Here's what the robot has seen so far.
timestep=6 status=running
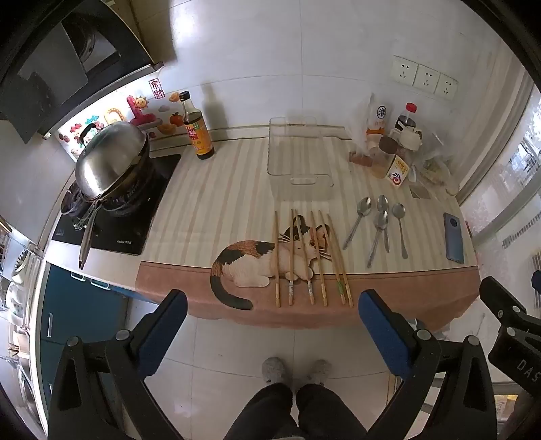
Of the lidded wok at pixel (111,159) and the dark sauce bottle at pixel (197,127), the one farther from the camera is the dark sauce bottle.
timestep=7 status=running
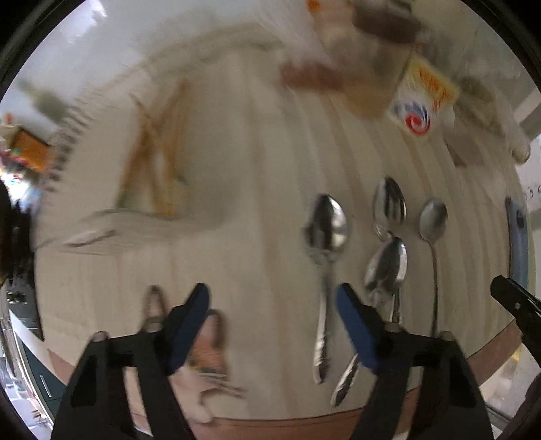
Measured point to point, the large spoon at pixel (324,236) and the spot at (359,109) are 15cm apart.
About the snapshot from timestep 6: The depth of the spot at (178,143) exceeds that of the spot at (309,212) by 18cm.
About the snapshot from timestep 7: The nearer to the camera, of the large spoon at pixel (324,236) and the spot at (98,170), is the large spoon at pixel (324,236).
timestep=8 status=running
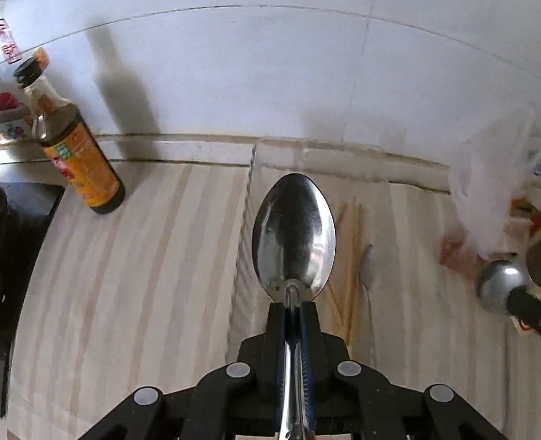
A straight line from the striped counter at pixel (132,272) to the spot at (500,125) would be 48cm long.
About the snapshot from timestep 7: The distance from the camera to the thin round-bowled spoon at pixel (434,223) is 15cm.
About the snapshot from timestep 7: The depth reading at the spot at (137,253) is 18cm.
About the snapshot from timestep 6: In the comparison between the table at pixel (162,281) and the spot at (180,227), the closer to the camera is the table at pixel (162,281).
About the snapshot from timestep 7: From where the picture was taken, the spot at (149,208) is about 19cm away.
